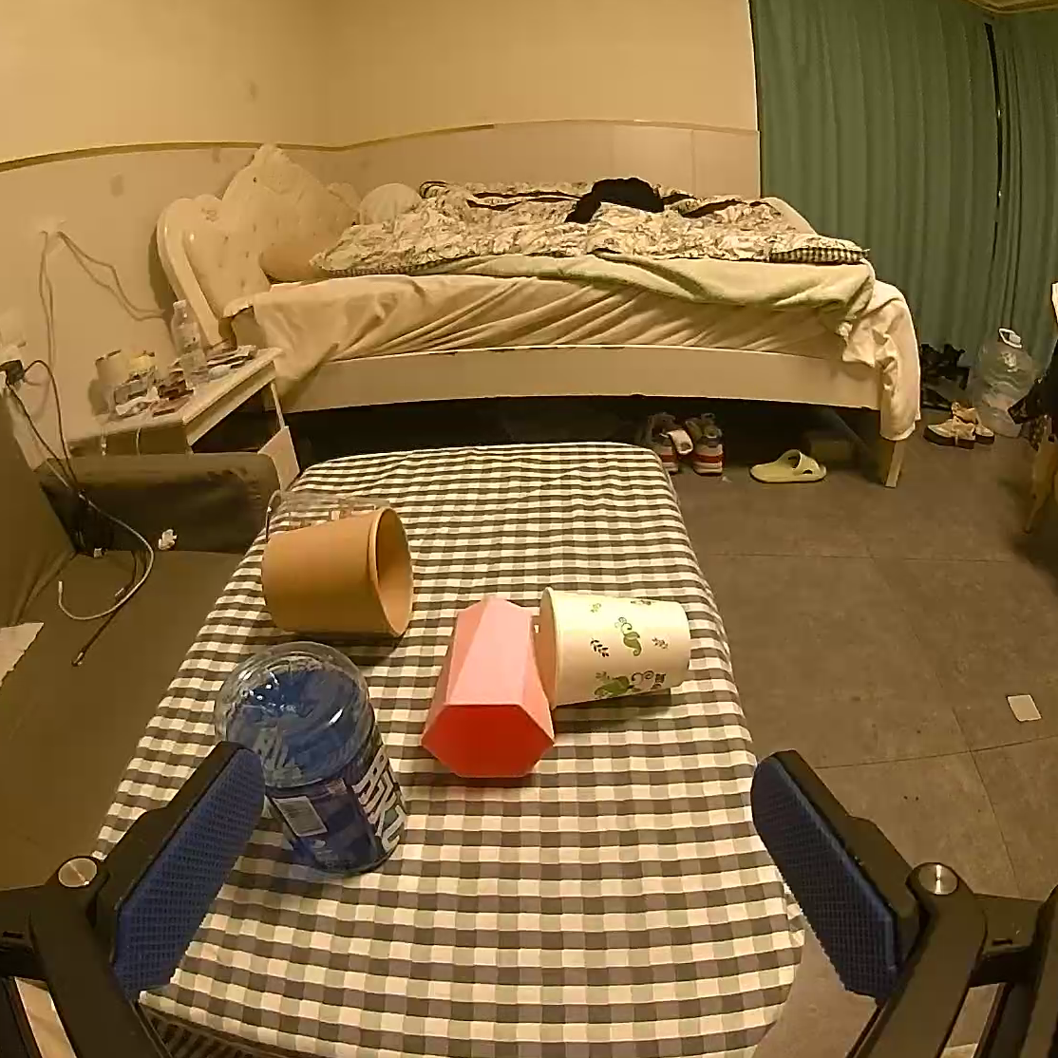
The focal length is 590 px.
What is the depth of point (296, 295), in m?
1.42
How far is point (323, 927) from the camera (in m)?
0.24
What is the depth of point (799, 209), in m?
2.26
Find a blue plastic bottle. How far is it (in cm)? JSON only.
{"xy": [297, 704], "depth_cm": 23.8}
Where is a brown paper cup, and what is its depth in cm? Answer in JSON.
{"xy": [339, 575], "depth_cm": 36.1}
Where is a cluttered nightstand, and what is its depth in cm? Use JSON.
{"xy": [228, 412], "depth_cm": 121.2}
